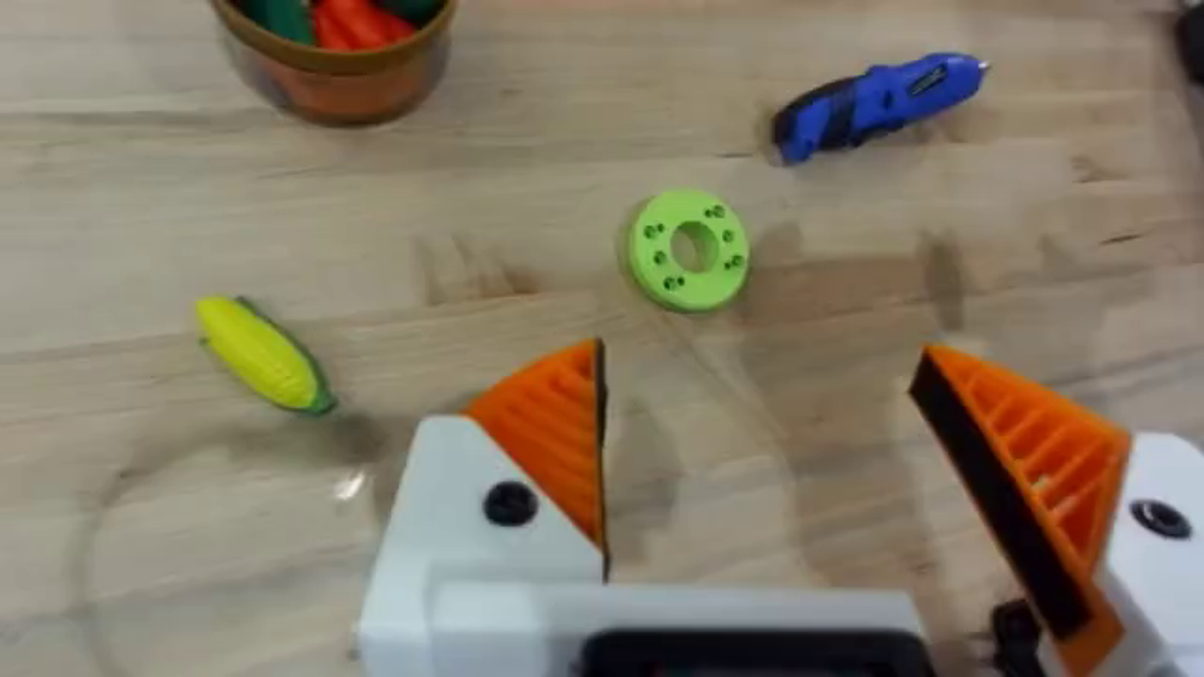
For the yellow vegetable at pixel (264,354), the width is 0.037 m.
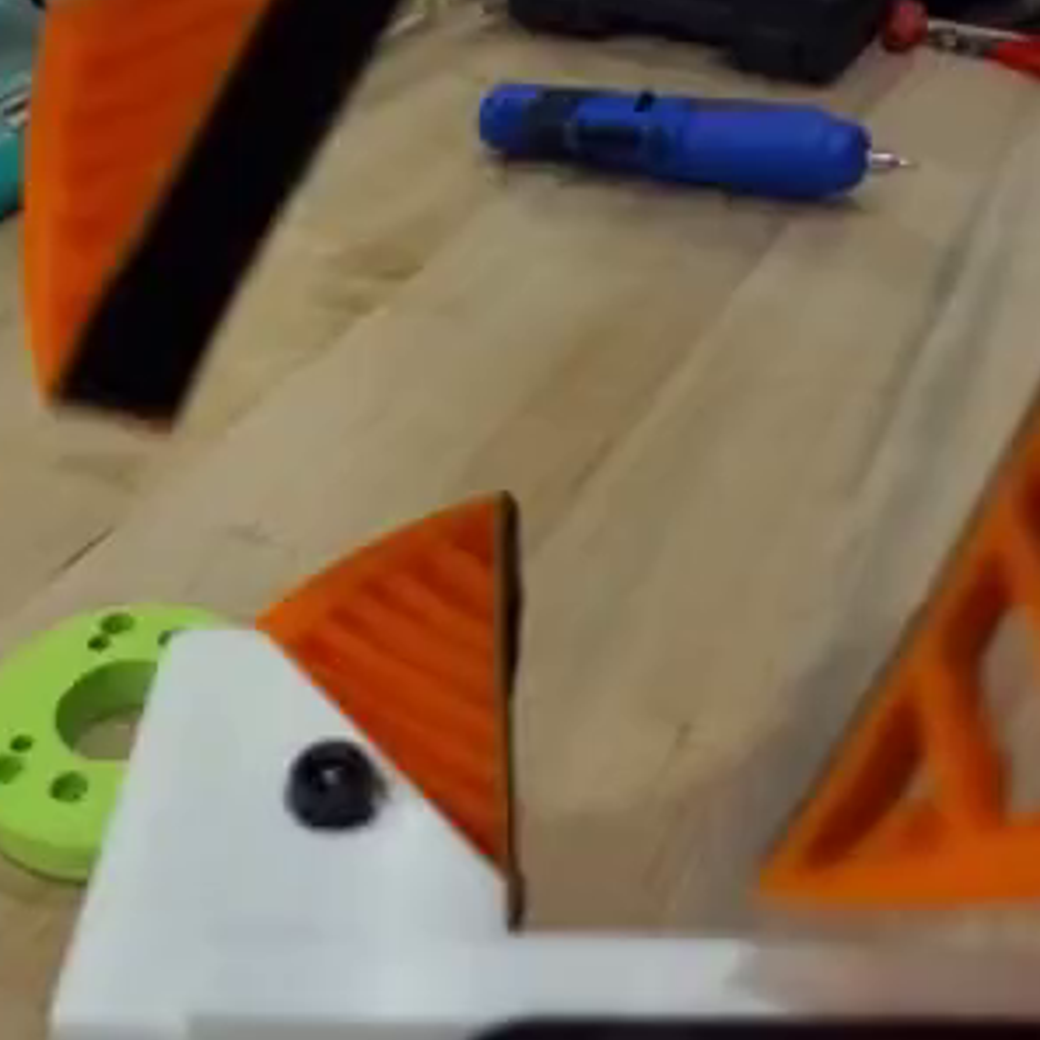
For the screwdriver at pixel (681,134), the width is 0.045 m.
